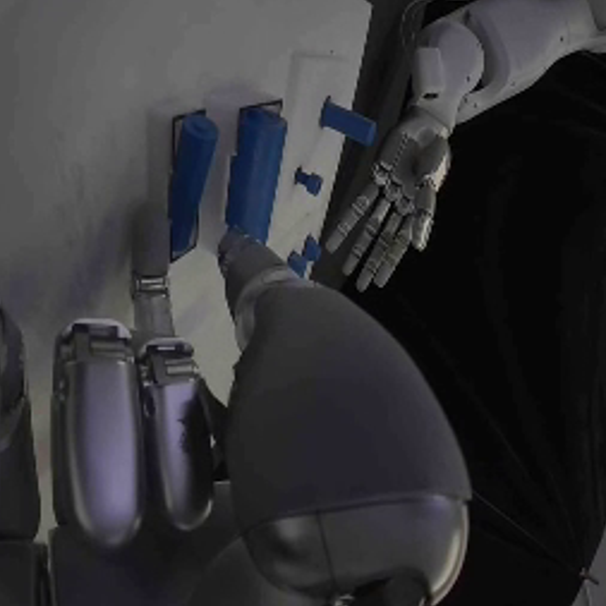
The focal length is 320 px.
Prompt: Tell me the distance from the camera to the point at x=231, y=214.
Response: I'd estimate 15.9cm.

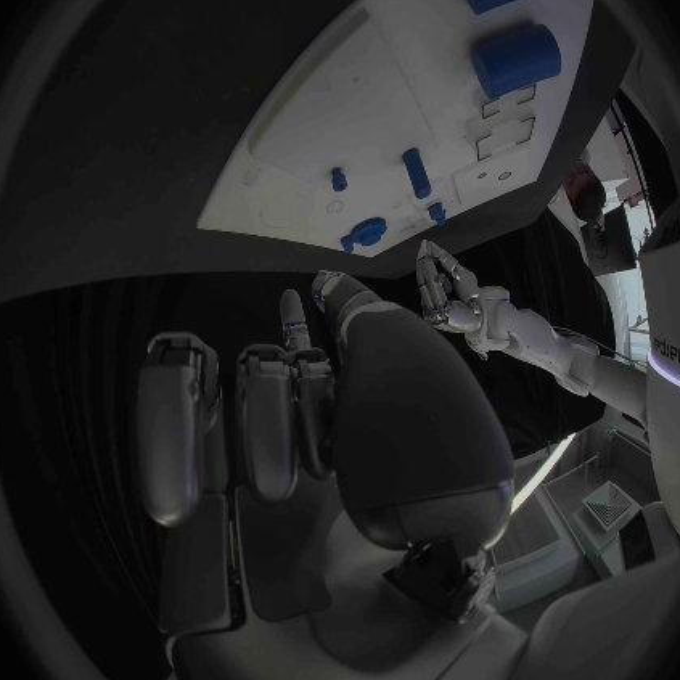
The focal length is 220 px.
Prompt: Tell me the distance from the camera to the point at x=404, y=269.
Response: I'd estimate 73.0cm.

